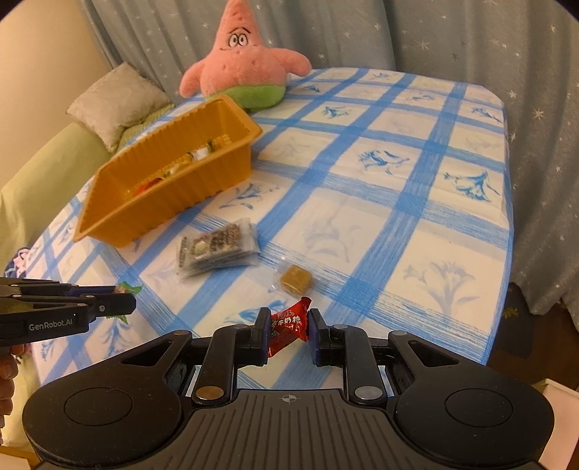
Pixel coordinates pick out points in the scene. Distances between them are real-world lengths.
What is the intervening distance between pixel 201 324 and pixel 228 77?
1.321 ft

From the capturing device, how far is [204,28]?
694 mm

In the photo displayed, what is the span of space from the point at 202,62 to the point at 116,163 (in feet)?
0.814

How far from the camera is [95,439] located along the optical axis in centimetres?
3.3

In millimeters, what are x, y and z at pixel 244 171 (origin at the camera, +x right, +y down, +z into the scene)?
(-56, -98, 326)

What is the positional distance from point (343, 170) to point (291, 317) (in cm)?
21.4

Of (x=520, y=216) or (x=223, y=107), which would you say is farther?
(x=520, y=216)

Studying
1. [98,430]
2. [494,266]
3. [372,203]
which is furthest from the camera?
[372,203]

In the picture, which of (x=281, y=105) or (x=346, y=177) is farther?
(x=281, y=105)

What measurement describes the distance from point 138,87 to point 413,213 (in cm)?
145.1

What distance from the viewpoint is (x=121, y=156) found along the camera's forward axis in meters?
0.389

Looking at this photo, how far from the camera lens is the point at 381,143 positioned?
315mm

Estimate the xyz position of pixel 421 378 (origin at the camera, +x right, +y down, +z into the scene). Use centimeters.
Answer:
(3.5, 3.4, 5.9)

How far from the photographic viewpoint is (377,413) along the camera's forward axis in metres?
0.050

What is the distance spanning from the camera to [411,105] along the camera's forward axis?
370 mm

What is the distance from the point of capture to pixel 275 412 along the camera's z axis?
51 mm

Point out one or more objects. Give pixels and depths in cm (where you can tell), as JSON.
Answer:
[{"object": "orange plastic tray", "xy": [203, 188], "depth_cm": 31.4}, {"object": "pink starfish plush toy", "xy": [242, 68], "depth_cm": 38.2}, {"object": "brown caramel cube", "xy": [297, 280], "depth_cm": 21.2}, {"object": "grey starred curtain", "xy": [470, 32]}, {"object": "red-wrapped candy", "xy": [287, 325], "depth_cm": 13.6}]

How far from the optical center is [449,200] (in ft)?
0.763
